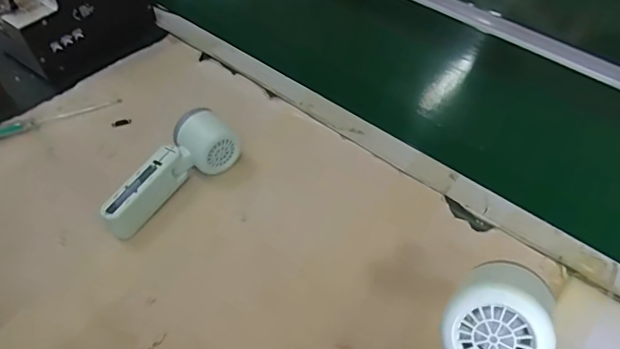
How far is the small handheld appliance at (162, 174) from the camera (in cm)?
47.4
